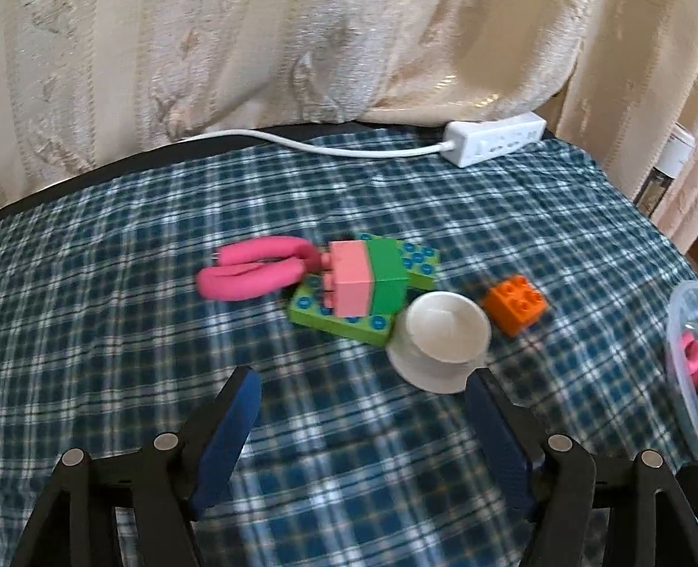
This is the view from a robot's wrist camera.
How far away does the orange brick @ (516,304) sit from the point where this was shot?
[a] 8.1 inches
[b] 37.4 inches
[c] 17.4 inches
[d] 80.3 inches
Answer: a
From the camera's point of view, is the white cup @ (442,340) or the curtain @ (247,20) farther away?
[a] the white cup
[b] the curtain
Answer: b
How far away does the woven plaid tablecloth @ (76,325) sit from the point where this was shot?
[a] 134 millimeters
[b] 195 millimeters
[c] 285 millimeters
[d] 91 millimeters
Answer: b
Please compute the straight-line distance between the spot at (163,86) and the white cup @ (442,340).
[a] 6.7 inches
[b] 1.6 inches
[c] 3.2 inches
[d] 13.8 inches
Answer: d
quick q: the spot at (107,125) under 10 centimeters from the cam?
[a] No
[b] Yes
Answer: a
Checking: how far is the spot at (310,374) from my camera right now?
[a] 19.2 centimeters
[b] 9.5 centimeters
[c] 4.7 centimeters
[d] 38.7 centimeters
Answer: a
